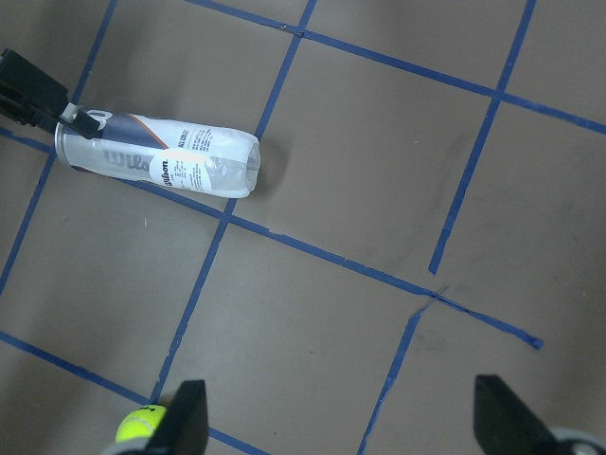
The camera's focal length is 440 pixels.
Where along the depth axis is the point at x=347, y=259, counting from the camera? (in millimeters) 504 mm
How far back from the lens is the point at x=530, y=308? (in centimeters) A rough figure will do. 48 cm
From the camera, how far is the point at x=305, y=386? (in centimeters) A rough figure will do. 50 cm
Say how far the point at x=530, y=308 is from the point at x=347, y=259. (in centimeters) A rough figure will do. 20 cm
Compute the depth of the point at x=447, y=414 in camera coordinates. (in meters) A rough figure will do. 0.48 m
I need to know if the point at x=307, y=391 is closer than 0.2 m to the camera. no
